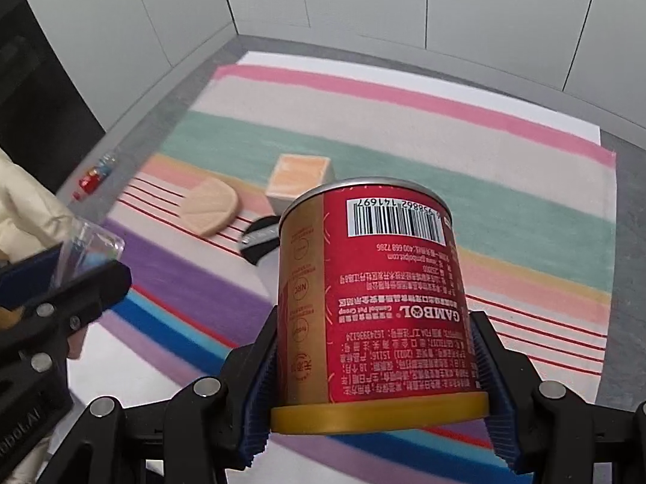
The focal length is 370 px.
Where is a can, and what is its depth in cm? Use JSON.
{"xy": [375, 350], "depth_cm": 7.6}
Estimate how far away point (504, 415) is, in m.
0.073
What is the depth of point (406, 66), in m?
1.224
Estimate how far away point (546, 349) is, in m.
0.282
